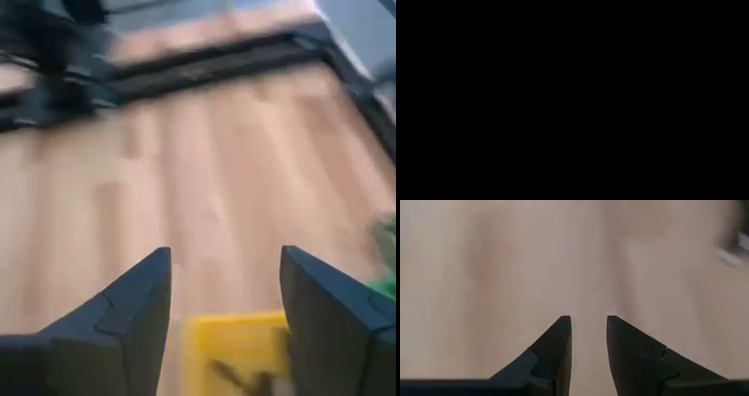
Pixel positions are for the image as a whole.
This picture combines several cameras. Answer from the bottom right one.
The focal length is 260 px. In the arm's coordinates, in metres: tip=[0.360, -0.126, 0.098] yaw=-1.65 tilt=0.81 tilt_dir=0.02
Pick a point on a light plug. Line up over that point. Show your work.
Light plug: at (746, 210)
Going straight down, the gripper lands at: (594, 366)
Error right in the image ≈ 0.143 m
Error up in the image ≈ 0.130 m
Image right, in the arm's axes = (cos(yaw), sin(yaw)) = (cos(-1.65), sin(-1.65)) = (-0.079, -0.997)
Image up, in the arm's axes = (-sin(yaw), cos(yaw)) = (0.997, -0.079)
Move = error right × image right + error up × image up = 0.143 × (-0.079, -0.997) + 0.130 × (0.997, -0.079) = (0.118, -0.153) m
Target = tip + move = (0.360, -0.126) + (0.118, -0.153) = (0.478, -0.279) m
Length of the move = √(0.118² + (-0.153)²) = 0.193 m
Lined up before the move (within 0.02 m)? 0.193 ≥ 0.02, so no
